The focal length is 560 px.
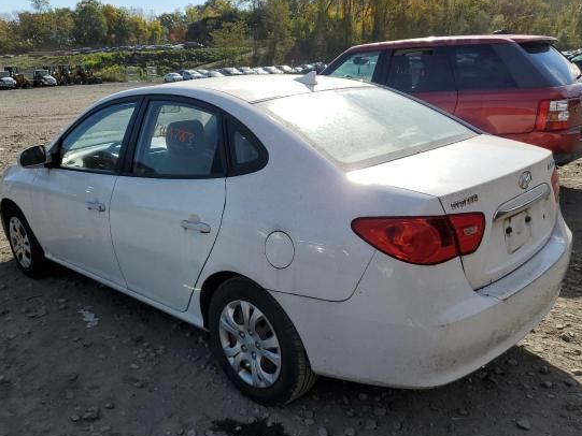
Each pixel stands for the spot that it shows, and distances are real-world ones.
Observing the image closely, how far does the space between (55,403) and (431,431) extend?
1978mm

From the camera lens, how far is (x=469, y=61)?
6.15 metres

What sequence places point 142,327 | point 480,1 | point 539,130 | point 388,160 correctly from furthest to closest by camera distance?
point 480,1 > point 539,130 > point 142,327 > point 388,160

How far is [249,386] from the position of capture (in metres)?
2.89

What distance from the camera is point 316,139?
2.71m

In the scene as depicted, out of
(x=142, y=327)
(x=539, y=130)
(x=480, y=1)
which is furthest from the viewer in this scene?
(x=480, y=1)

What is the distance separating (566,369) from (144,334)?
255cm

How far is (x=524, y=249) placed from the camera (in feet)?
8.81

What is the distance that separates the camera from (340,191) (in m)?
2.41

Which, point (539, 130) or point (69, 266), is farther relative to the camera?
point (539, 130)

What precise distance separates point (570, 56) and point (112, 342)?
2829 cm

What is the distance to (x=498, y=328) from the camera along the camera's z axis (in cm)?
246

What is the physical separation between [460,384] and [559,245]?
901mm

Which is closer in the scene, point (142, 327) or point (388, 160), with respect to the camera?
point (388, 160)

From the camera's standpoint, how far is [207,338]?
3.59m

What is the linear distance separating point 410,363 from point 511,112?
4216 millimetres

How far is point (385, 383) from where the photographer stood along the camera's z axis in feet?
7.87

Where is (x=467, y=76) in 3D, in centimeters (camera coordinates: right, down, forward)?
(191, -153, 613)

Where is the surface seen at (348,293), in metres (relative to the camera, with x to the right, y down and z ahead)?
(0.24, 0.32, 2.34)

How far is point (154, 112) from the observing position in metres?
3.39

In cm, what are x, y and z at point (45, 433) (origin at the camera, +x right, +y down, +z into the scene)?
(-123, 108, 274)

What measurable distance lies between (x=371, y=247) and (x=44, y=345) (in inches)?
96.4
